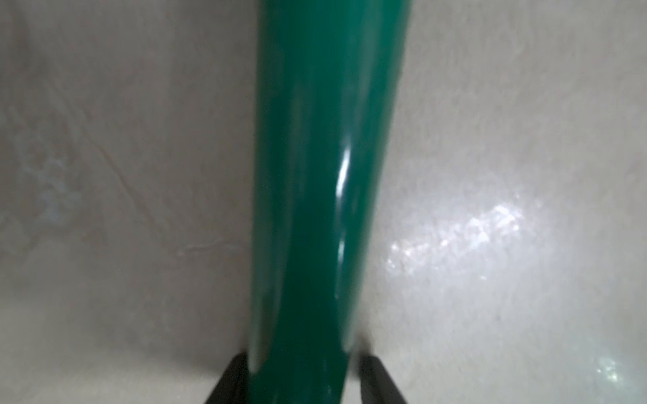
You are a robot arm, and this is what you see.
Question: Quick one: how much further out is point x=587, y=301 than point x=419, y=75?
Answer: Close to 2.6 cm.

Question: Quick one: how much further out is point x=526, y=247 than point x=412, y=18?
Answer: Close to 2.3 cm.

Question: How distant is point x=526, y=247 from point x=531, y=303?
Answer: Somewhere around 1.8 cm.

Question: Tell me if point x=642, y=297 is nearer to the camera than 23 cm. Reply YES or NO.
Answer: YES

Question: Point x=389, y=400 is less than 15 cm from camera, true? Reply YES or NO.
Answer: YES

